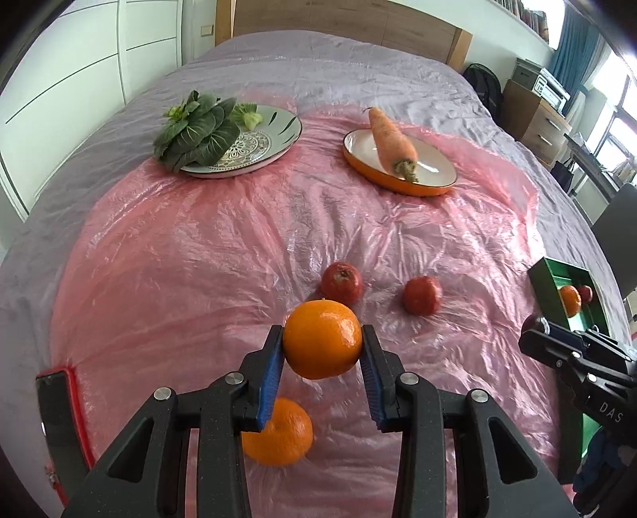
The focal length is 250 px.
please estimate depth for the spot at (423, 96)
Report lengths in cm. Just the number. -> 62.3
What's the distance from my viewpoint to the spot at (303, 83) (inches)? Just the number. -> 18.5
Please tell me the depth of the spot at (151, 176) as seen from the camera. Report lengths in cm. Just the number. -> 22.0
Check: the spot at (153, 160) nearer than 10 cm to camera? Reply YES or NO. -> NO
